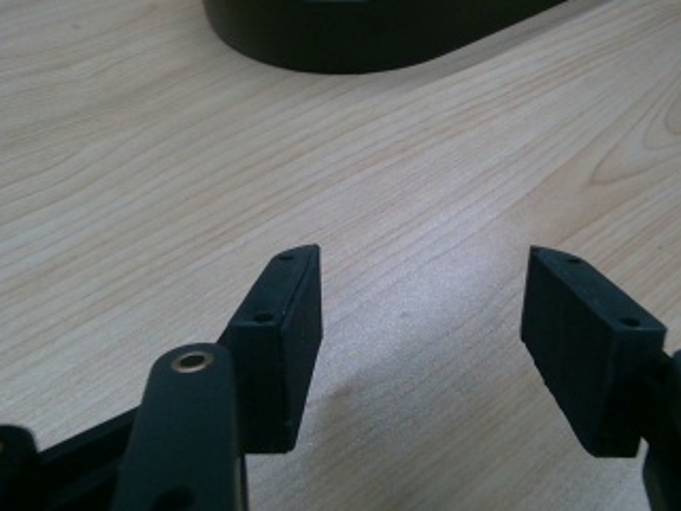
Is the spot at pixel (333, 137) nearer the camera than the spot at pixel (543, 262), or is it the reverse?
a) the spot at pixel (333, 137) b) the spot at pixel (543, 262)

b) the spot at pixel (543, 262)

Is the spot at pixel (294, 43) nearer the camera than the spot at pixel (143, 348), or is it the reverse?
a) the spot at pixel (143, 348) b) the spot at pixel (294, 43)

a) the spot at pixel (143, 348)

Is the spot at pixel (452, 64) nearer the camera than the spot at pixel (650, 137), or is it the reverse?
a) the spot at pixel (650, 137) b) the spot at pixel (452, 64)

a) the spot at pixel (650, 137)

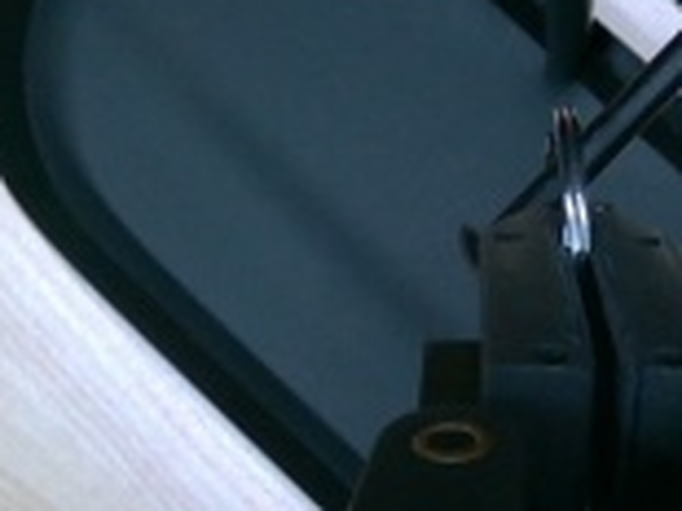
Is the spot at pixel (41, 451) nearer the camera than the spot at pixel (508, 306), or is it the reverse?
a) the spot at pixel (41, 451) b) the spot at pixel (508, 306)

b) the spot at pixel (508, 306)

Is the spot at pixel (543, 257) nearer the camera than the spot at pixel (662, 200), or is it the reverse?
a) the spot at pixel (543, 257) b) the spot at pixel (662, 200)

a) the spot at pixel (543, 257)

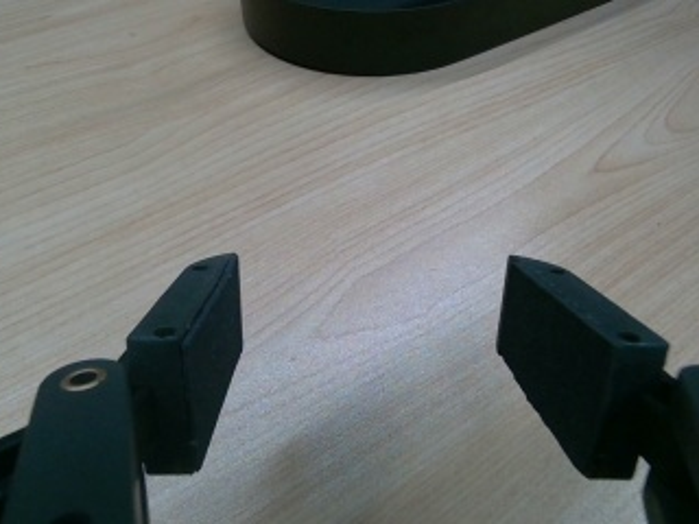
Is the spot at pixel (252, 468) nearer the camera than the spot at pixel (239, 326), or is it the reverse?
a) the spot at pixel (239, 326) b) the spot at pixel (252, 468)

a) the spot at pixel (239, 326)

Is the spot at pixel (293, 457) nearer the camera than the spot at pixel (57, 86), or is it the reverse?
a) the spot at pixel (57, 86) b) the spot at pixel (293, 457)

b) the spot at pixel (293, 457)

